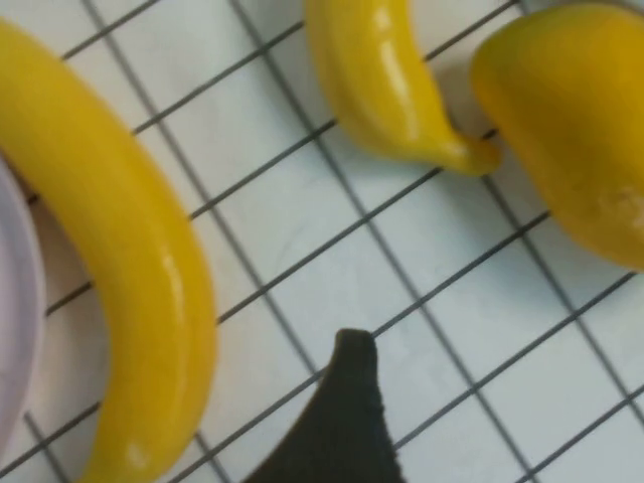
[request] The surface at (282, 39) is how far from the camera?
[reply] 24.4 cm
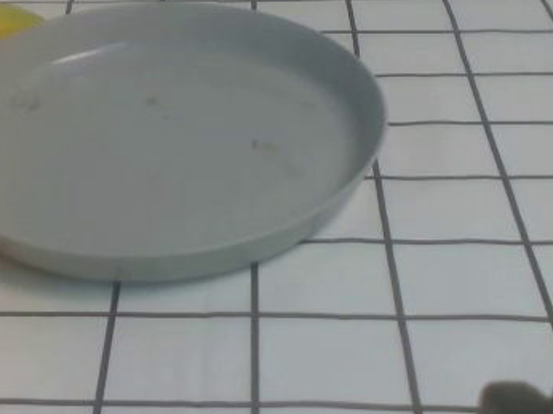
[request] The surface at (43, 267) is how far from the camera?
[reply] 34.0 cm
